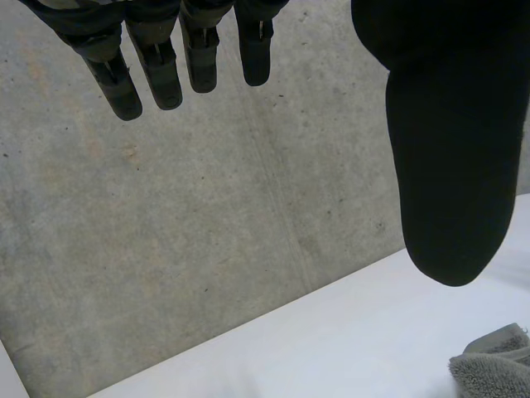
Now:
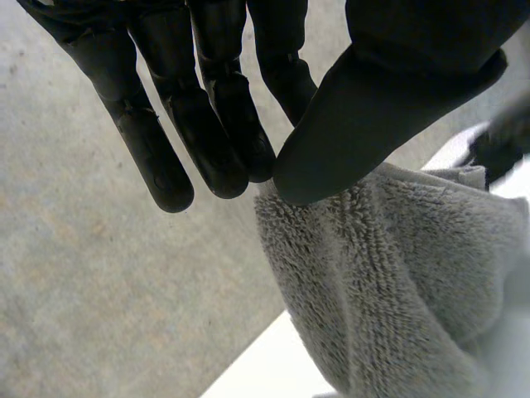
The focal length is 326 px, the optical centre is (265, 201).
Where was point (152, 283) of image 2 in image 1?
[164, 228]
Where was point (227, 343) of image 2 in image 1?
[216, 316]
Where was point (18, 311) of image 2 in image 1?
[21, 207]
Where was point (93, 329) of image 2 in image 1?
[89, 253]
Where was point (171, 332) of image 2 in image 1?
[164, 285]
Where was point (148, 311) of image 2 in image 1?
[150, 255]
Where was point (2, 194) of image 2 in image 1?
[43, 79]
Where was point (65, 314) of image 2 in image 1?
[66, 227]
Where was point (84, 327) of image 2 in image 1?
[81, 248]
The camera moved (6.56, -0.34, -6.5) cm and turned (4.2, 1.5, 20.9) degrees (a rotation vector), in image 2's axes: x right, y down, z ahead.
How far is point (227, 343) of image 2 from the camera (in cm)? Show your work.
Same point in image 1: (216, 316)
Lens distortion: small
Without the rotation = (216, 316) rotated by (-4.2, -1.5, -20.9) degrees = (256, 355)
Disparity in x = 256 - 227 = 29 px
Pixels from centre = 256 - 265 = -9 px
Depth = (focal length * move right - pixels from centre * move ahead) / disparity = (326 * 6.56 - (-9) * (-6.5)) / 29 = (2138.56 - 58.5) / 29 = 2080.06 / 29 = 71.7 cm
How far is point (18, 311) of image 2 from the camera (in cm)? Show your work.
Same point in image 1: (21, 207)
Lens distortion: small
Without the rotation = (21, 207) rotated by (-4.2, -1.5, -20.9) degrees = (27, 322)
Disparity in y = 322 - 311 = 11 px
Pixels from centre = 322 - 201 = 121 px
Depth = (focal length * move down - pixels from centre * move ahead) / disparity = (326 * (-0.34) - 121 * (-6.5)) / 11 = (-110.84 - (-786.5)) / 11 = 675.66 / 11 = 61.4 cm
